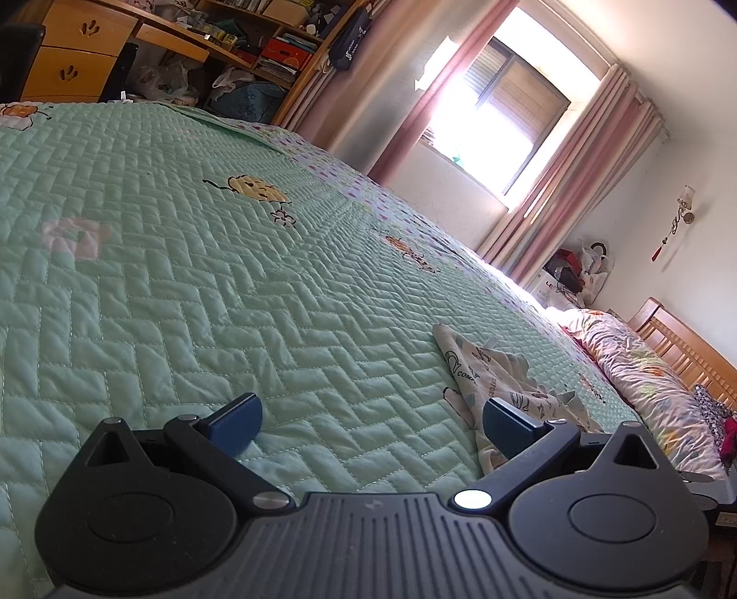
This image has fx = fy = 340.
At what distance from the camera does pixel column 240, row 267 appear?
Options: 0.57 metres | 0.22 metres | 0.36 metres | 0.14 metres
0.22 metres
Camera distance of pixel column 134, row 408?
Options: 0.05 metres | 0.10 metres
0.10 metres
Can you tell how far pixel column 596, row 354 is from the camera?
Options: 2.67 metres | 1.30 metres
1.30 metres
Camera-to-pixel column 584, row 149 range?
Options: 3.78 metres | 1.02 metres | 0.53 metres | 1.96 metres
1.96 metres
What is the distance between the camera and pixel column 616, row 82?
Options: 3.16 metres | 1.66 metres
1.66 metres
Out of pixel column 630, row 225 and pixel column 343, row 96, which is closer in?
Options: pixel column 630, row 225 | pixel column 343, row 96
pixel column 343, row 96
